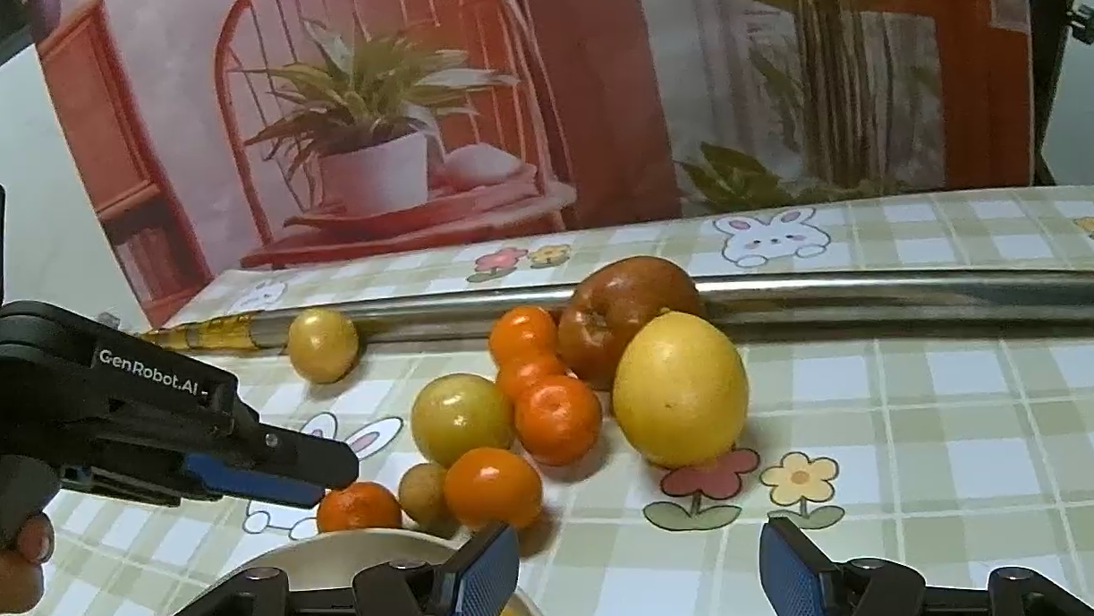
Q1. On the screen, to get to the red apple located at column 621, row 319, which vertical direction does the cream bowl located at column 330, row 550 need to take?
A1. Up.

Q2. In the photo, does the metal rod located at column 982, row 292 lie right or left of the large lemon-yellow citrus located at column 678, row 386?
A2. Right.

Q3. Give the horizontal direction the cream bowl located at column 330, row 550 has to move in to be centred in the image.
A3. Right.

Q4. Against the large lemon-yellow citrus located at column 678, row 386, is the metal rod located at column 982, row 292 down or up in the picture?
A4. Up.

